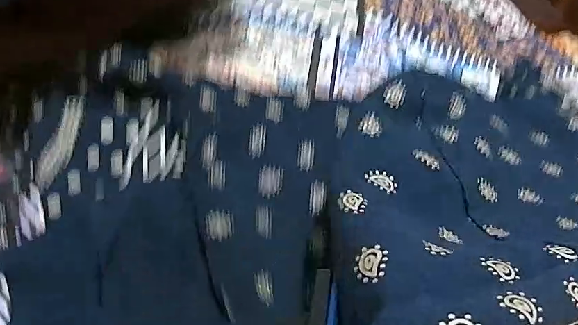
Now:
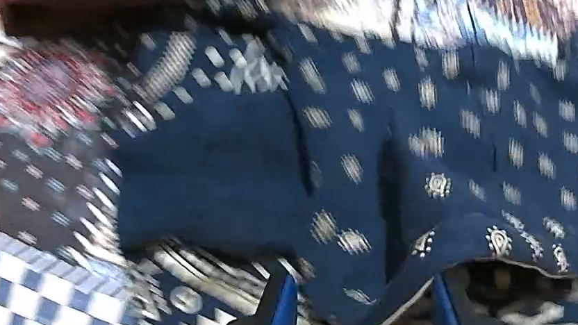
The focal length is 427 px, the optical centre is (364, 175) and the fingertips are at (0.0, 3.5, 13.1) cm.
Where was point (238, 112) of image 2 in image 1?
[132, 211]
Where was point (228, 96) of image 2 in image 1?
[117, 186]
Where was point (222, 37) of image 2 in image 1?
[117, 106]
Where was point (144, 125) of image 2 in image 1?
[34, 223]
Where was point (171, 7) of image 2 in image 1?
[69, 63]
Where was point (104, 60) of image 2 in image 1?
out of view
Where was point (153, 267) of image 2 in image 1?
out of view
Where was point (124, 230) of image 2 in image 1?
out of view
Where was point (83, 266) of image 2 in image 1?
out of view
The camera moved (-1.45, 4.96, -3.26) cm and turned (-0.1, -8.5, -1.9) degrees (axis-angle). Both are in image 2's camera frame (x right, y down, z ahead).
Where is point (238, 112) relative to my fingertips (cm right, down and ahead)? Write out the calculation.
In image 1: (132, 211)
Lens distortion: large, but it has little effect on this depth
With the camera's turn undone = (132, 211) rotated by (0.1, 8.5, 1.9) degrees = (208, 202)
Shift in y = 202 - 112 = 90 px
Pixels from centre = 202 - 175 = 27 px
Depth = (focal length * move down - pixels from centre * move ahead) / shift = (427 * 4.96 - 27 * (-3.26)) / 90 = (2117.92 - (-88.02)) / 90 = 2205.94 / 90 = 24.5 cm
Right of the camera: about -7.5 cm
Down from the camera: about -3.8 cm
Offset = (right, down, depth) - fingertips = (-7.5, -3.8, 24.5) - (0.0, 3.5, 13.1) = (-7.5, -7.3, 11.4) cm
Would the fingertips close on that exact spot? no
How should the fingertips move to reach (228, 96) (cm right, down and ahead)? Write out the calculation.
In image 1: (117, 186)
Lens distortion: large, but it has little effect on this depth
With the camera's turn undone = (117, 186) rotated by (0.1, 8.5, 1.9) degrees = (195, 178)
Shift in y = 178 - 96 = 82 px
Pixels from centre = 178 - 175 = 3 px
Depth = (focal length * move down - pixels from centre * move ahead) / shift = (427 * 4.96 - 3 * (-3.26)) / 82 = (2117.92 - (-9.78)) / 82 = 2127.7 / 82 = 25.9 cm
Right of the camera: about -8.7 cm
Down from the camera: about -5.1 cm
Offset = (right, down, depth) - fingertips = (-8.7, -5.1, 25.9) - (0.0, 3.5, 13.1) = (-8.7, -8.6, 12.8) cm
Would the fingertips close on that exact spot? no
